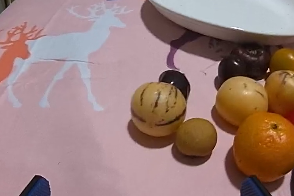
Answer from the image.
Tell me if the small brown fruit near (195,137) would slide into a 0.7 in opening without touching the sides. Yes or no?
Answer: No
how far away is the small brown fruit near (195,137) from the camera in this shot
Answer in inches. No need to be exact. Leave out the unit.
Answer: 6
